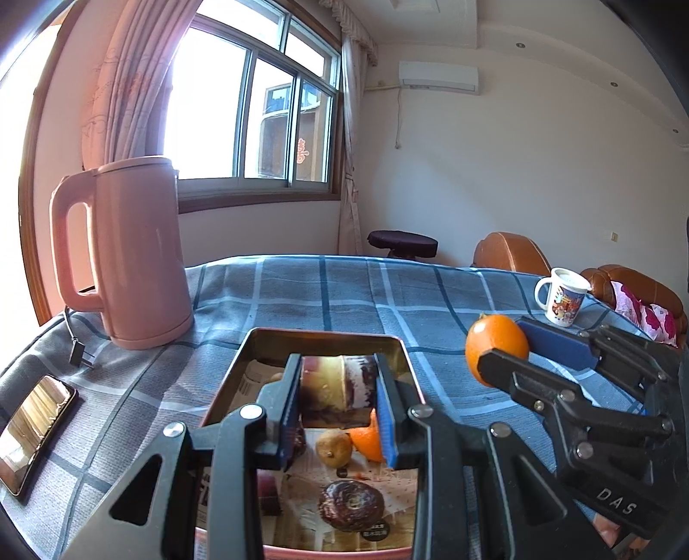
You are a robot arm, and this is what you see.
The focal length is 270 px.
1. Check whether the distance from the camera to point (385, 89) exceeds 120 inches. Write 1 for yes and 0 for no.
0
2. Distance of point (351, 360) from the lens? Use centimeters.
10.8 centimeters.
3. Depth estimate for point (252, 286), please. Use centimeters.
39.2 centimeters.
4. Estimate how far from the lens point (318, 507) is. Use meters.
0.117 meters.
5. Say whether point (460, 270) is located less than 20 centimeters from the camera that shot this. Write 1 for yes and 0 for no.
0
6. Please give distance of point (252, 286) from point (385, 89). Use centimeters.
274.1 centimeters.
